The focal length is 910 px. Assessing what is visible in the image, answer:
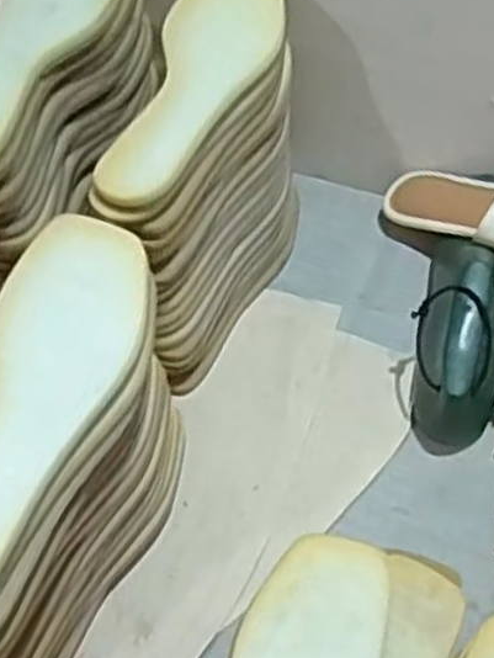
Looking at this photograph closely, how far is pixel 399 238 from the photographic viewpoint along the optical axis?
794 millimetres

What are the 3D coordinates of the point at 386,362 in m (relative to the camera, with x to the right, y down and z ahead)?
(0.112, 0.028, 0.725)

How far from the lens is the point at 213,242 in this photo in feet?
2.20

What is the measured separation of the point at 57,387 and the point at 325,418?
0.28 m

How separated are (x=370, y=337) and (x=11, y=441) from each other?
372mm

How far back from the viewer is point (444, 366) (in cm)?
64.6

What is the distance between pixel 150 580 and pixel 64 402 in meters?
0.21

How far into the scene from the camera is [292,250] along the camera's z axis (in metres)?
0.80

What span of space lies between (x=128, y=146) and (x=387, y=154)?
0.27m

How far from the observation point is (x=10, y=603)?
44.4 cm

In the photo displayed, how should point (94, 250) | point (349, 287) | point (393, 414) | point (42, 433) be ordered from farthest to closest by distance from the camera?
point (349, 287), point (393, 414), point (94, 250), point (42, 433)

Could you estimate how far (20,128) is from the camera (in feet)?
2.10

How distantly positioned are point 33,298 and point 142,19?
0.34 m

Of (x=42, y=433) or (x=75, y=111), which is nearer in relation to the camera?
(x=42, y=433)

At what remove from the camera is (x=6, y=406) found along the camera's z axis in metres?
0.47

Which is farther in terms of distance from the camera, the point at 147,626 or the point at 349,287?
the point at 349,287

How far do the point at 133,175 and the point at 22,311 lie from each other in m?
0.14

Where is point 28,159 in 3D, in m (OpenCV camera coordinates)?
(-0.151, -0.116, 0.657)

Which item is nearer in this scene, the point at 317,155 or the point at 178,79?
the point at 178,79

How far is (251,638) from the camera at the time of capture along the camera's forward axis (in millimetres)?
502

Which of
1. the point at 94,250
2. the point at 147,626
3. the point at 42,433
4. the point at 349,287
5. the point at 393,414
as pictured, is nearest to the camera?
the point at 42,433

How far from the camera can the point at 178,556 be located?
635mm

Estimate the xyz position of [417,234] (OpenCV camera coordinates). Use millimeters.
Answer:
(145, -79, 776)
